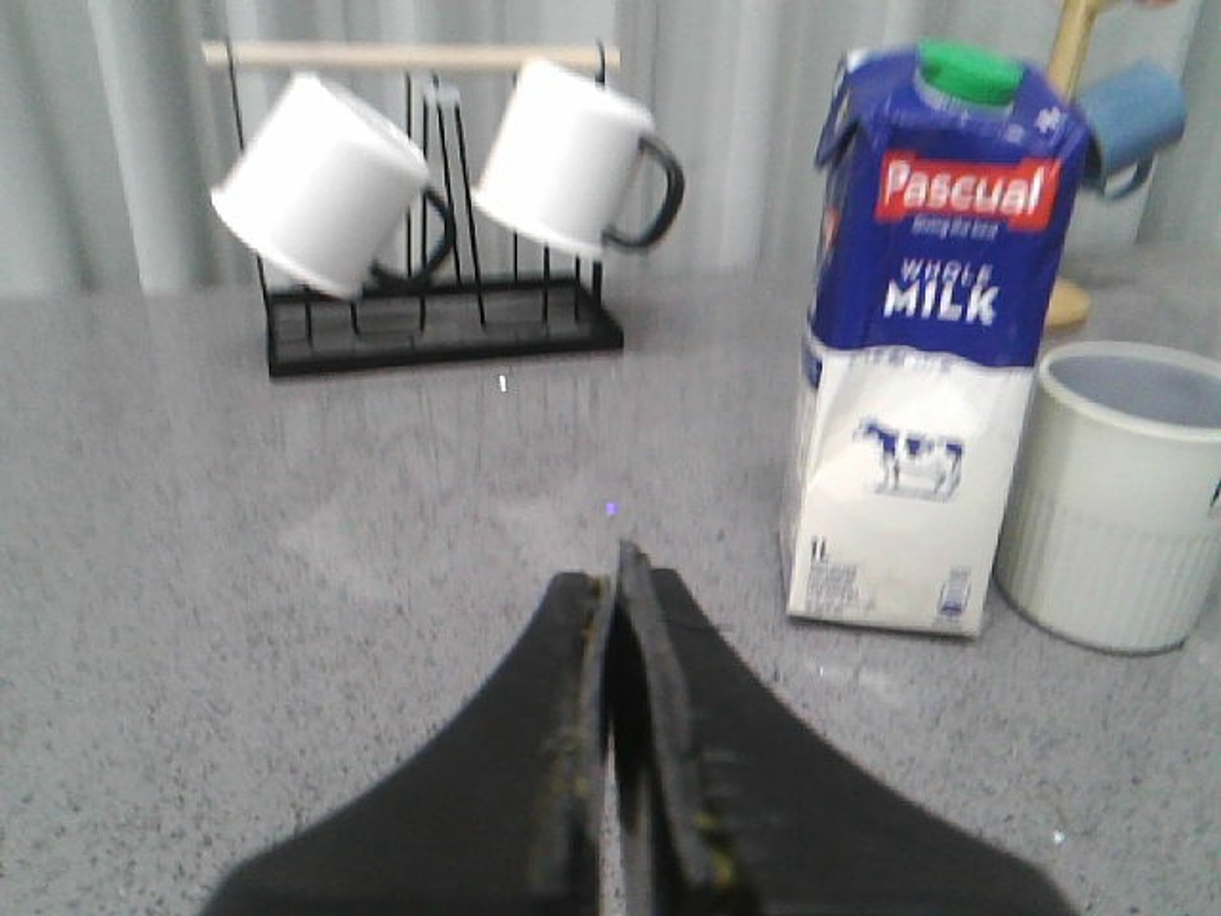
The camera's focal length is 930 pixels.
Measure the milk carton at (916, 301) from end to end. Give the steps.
True size ~ 20.9 cm
Opposite edges: (846, 620), (973, 50)
Size in the image = sqrt((973 - 846)**2 + (620 - 50)**2) = 584 px
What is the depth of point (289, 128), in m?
0.50
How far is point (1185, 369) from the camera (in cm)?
37.5
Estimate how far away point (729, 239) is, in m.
0.81
